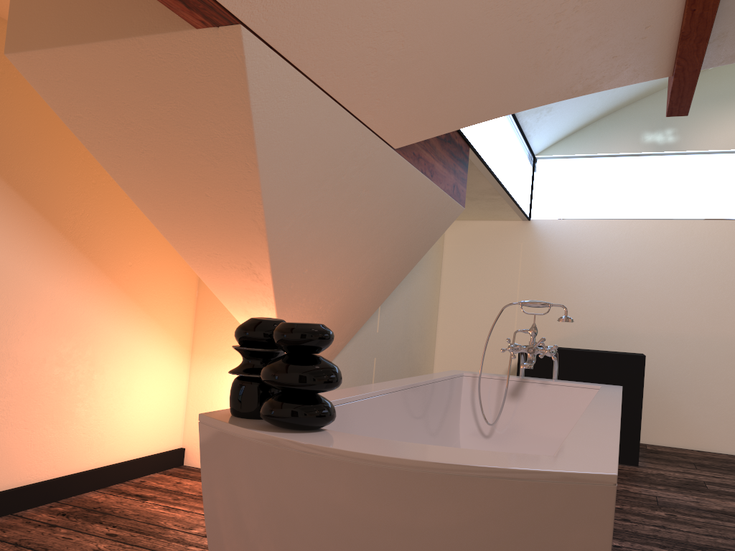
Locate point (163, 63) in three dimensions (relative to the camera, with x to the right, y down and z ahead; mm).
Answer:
(-546, -635, 1701)

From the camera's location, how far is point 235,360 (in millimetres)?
3441

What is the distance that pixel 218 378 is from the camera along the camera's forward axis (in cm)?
348

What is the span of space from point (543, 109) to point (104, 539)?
169 inches

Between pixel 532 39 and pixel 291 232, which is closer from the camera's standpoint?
pixel 532 39

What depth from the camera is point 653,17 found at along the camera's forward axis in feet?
7.57

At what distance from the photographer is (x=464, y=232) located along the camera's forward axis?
20.0 ft

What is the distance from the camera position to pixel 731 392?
204 inches

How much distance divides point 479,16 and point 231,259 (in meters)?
1.25

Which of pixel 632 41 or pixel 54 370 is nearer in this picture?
pixel 632 41

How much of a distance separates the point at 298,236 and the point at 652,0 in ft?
4.91

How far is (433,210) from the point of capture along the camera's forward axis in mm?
3288

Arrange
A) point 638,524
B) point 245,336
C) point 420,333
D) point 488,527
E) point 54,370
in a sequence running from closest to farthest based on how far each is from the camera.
point 488,527 < point 245,336 < point 54,370 < point 638,524 < point 420,333

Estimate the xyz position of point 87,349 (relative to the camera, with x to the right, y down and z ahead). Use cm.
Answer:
(-126, 22, 286)

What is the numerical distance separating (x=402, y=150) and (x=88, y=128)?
1.19 m

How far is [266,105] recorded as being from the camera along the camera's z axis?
5.89 feet

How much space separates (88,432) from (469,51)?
2305 mm

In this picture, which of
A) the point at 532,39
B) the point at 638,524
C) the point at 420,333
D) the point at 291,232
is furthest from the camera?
the point at 420,333

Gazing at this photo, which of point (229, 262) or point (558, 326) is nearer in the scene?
point (229, 262)

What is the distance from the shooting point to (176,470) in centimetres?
342

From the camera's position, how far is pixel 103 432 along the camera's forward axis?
3.00 meters

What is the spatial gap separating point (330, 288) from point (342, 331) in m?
0.61

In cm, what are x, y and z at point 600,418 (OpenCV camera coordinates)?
(62, 31, 169)
